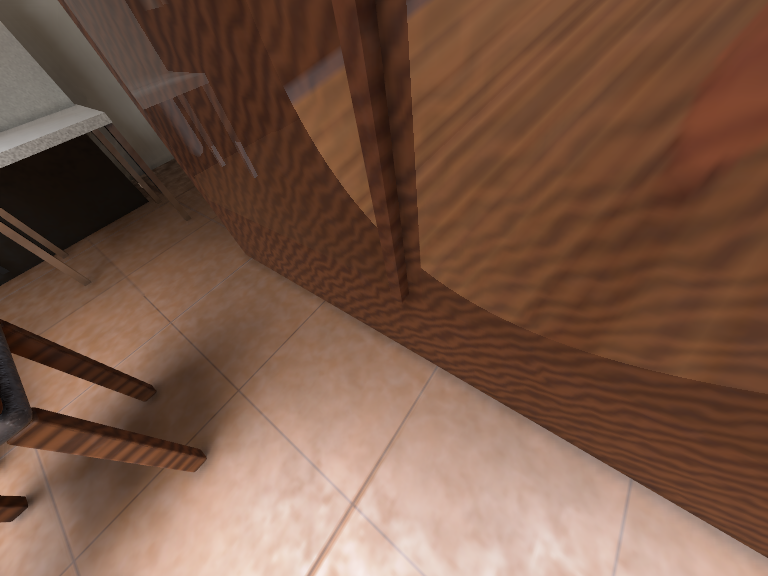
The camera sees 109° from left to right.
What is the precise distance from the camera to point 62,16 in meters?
1.583

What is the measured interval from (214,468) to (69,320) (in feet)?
3.591

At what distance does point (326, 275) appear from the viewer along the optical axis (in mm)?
885

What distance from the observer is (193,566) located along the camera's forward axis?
643 mm

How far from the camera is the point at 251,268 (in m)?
1.269

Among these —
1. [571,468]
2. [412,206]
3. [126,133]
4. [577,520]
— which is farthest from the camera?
[126,133]

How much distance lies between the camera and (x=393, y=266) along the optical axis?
54.4 cm

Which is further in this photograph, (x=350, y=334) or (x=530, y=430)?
(x=350, y=334)

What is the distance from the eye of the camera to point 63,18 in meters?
1.588

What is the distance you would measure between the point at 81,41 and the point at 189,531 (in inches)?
105.78

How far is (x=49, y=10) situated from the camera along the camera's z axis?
154.3 centimetres

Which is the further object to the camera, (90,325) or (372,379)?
(90,325)

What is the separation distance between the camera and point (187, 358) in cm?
100.9

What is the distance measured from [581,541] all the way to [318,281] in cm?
94.2

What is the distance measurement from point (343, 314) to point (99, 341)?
1.019 meters

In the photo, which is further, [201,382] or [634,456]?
[201,382]

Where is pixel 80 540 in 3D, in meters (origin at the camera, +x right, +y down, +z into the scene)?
(-0.780, 0.649, 0.706)

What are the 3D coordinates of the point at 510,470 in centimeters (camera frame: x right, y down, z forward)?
(30.9, 44.6, 67.1)

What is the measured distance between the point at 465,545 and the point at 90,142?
2.448 m

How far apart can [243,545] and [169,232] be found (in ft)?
5.146

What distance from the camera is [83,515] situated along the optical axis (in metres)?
0.740

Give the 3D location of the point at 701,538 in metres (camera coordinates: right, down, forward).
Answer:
(0.646, 0.510, 0.559)

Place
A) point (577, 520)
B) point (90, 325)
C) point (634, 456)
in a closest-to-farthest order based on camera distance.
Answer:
point (634, 456)
point (577, 520)
point (90, 325)
